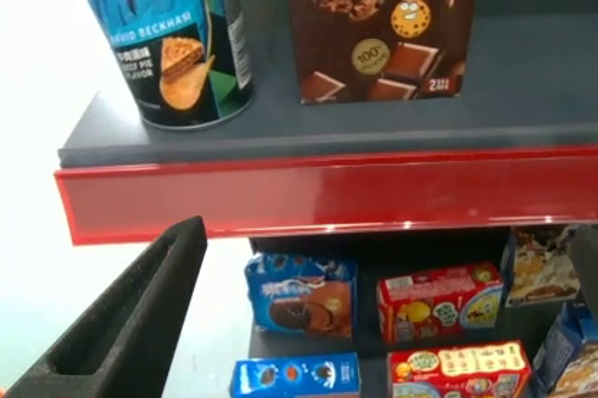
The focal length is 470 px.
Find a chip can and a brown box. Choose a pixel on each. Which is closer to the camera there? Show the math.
Chip can: pixel (176, 38), depth ≈ 21.4 cm
Brown box: pixel (381, 49), depth ≈ 23.5 cm
Comparison: 21.4 < 23.5
Closer: chip can
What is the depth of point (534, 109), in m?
0.243
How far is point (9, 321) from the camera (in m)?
1.320
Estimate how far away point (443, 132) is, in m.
0.234
